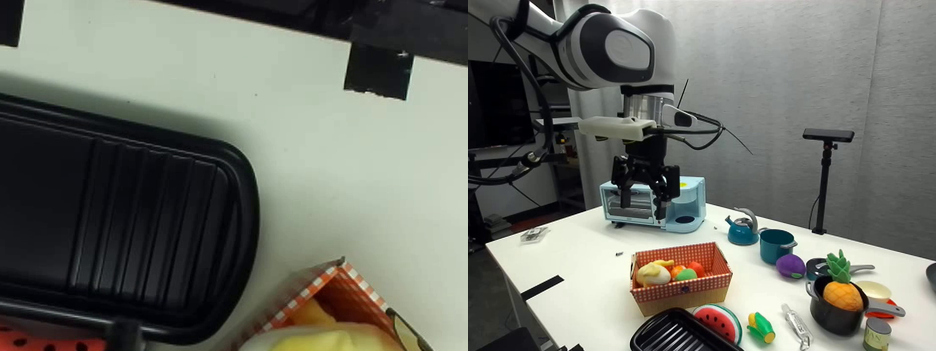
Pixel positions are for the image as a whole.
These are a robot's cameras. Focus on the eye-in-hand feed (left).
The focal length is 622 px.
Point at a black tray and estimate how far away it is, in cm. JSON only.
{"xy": [4, 201], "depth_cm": 45.5}
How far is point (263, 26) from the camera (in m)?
0.454
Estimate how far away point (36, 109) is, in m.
0.438
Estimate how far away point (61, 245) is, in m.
0.464
